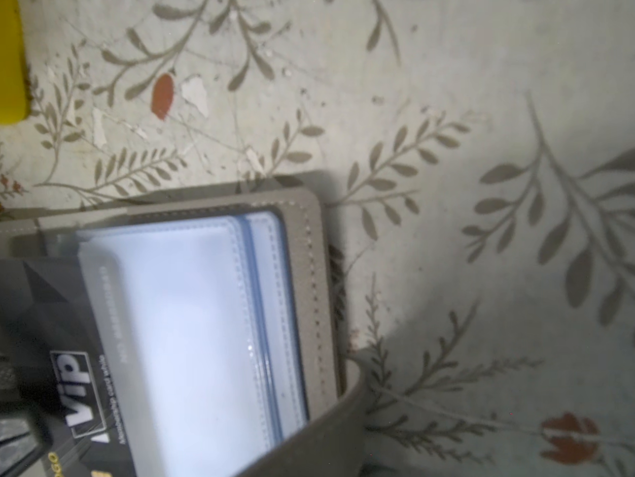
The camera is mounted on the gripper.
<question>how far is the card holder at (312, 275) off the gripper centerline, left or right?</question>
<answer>Around 3 mm left.</answer>
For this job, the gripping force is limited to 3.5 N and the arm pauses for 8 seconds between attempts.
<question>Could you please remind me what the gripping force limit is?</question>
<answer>3.5 N</answer>
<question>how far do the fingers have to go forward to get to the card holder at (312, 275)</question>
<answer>Still 13 mm.</answer>
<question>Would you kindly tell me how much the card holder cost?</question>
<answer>The photo can't show its price.</answer>
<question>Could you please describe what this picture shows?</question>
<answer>An open greyish-beige card holder with clear plastic sleeves and a dark card lies on a pale surface with a leaf pattern, with part of a yellow object in the top left corner.</answer>
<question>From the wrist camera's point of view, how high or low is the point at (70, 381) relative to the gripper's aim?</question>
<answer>Shift 11 mm up to line up.</answer>
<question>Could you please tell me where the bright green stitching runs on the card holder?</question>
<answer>The stitching isn't bright green; it's a muted, neutral colour.</answer>
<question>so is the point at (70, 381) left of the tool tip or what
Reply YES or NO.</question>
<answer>YES.</answer>
